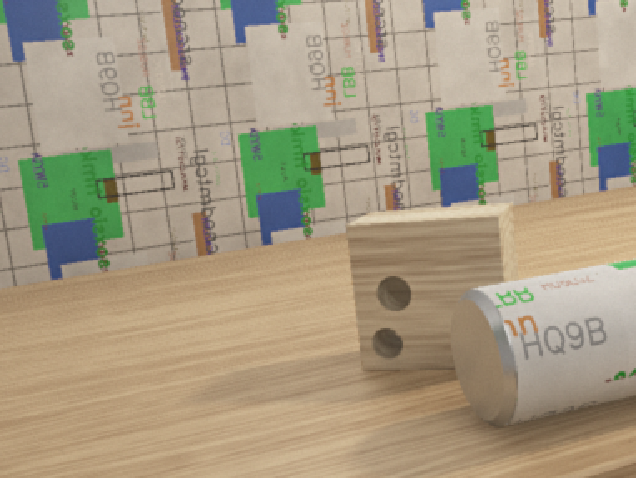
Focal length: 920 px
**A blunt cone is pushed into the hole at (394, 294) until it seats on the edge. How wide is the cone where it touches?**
about 21 millimeters

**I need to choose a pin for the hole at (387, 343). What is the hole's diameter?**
about 19 millimeters

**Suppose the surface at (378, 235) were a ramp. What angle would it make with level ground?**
about 90 deg

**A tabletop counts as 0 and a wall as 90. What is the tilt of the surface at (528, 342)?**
about 67 deg

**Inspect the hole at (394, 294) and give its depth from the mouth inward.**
about 20 millimeters

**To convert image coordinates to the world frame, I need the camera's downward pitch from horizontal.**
about 8 deg

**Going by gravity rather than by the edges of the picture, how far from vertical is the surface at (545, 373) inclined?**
about 4 deg

